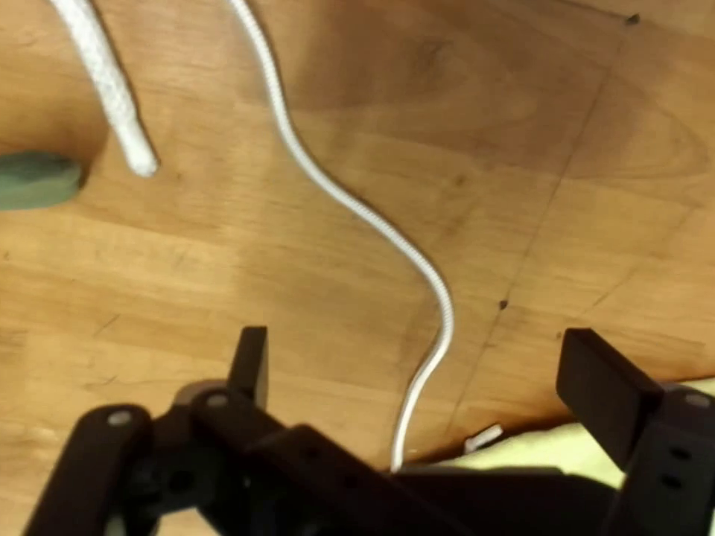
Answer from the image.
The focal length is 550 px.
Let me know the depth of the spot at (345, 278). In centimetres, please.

Depth: 30.7 cm.

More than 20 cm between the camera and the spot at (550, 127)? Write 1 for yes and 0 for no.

1

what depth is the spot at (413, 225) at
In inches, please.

Maybe 11.6 in.

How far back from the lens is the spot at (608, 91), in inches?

10.7 in.

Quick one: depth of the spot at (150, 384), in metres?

Somewhere near 0.330 m.

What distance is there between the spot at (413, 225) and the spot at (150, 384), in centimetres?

Somewhere around 18.8 cm.

